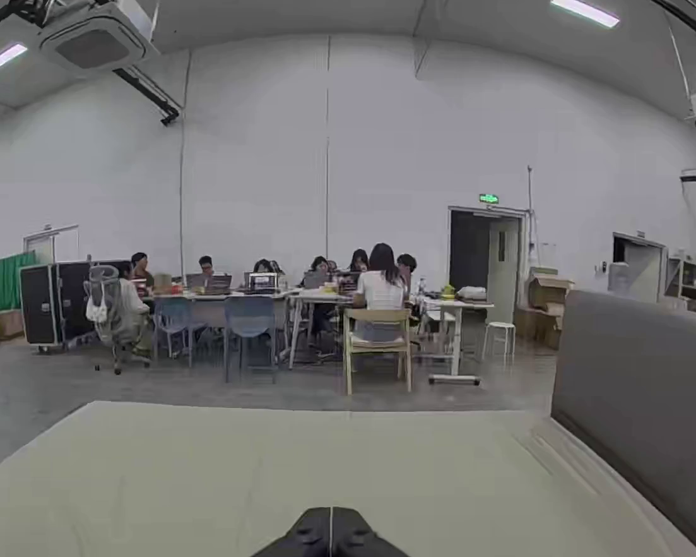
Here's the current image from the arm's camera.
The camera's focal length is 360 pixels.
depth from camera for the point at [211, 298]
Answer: That's 12.0 ft.
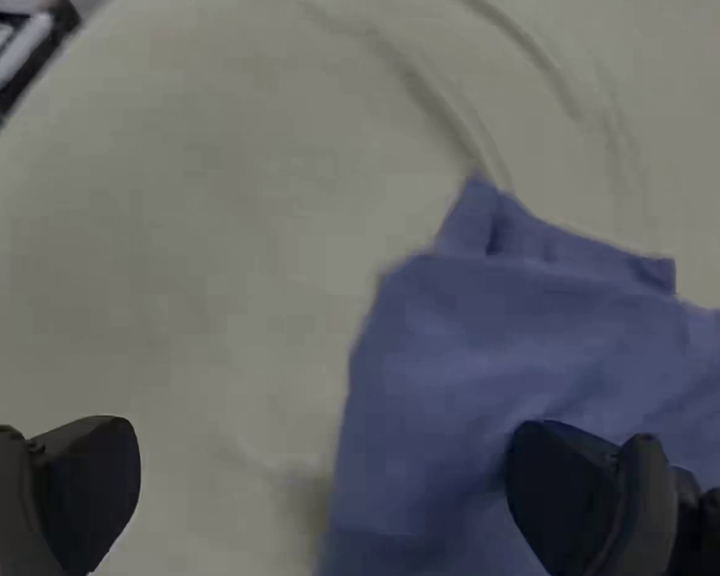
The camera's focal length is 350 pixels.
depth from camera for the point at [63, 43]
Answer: That's 3.4 ft.
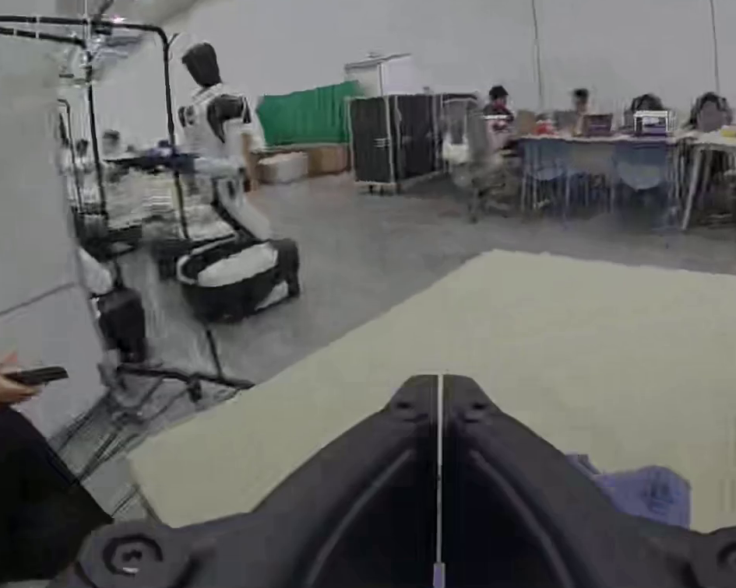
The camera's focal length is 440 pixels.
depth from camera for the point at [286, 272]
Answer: That's 8.7 ft.
